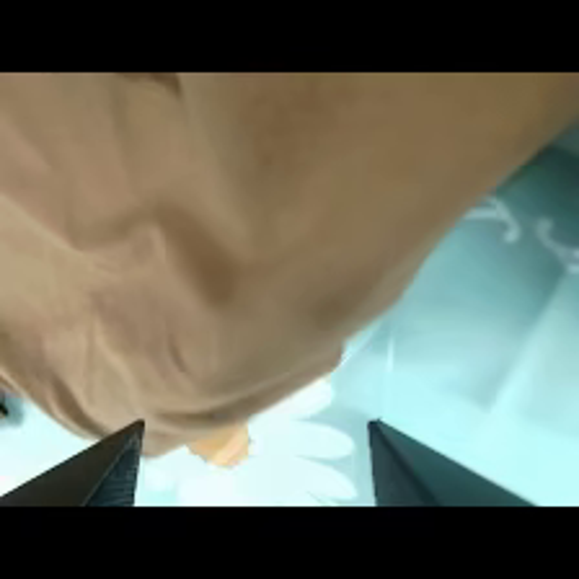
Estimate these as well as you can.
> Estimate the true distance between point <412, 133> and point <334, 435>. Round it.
Estimated: 0.11 m.
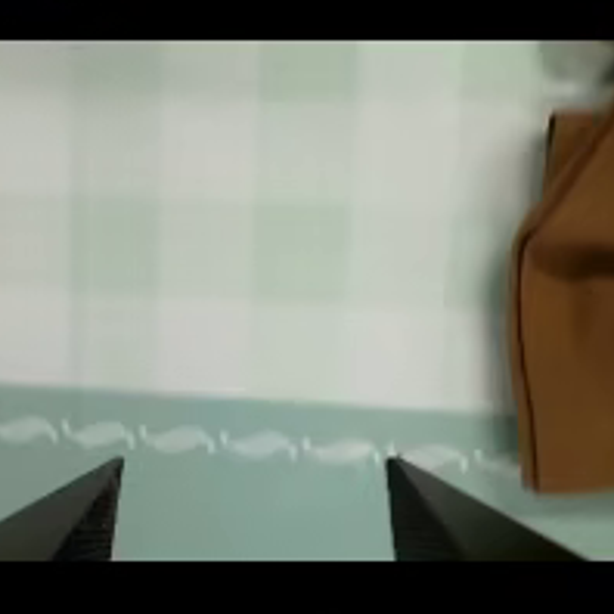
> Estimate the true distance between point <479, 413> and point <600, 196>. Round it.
Estimated: 0.10 m.
